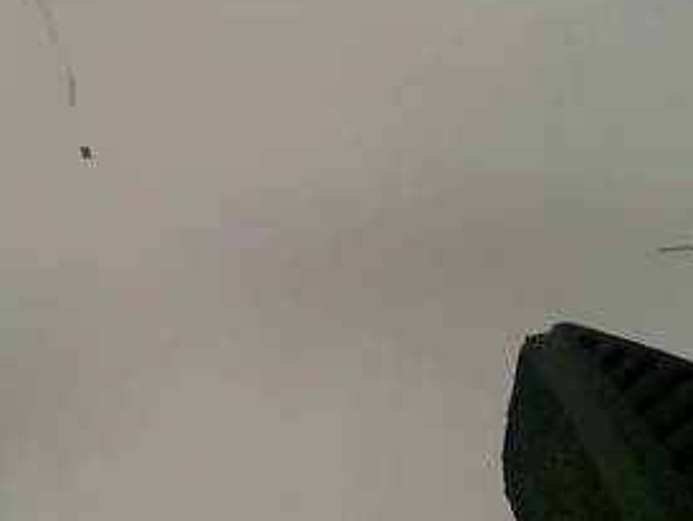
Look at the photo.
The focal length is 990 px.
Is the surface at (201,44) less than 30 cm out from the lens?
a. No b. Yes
a.
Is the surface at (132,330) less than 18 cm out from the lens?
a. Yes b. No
b.
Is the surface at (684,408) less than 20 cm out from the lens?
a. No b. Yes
b.
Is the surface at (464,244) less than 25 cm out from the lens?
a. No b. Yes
a.
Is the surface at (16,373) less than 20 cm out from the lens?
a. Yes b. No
b.
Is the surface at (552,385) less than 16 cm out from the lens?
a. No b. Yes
b.
